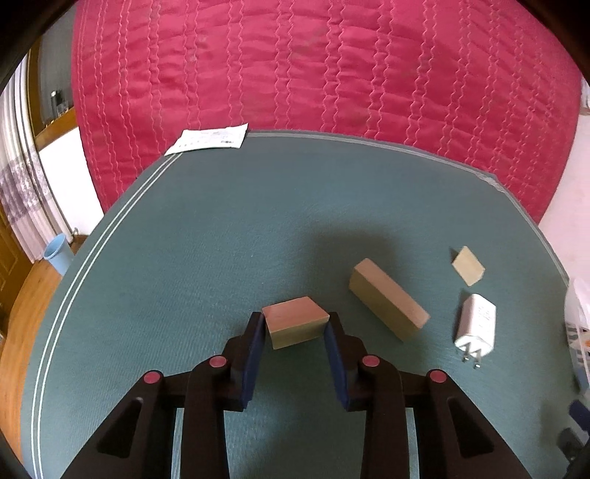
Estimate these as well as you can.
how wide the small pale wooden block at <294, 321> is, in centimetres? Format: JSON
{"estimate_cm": 3.1}
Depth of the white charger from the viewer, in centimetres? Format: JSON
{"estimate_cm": 11.8}
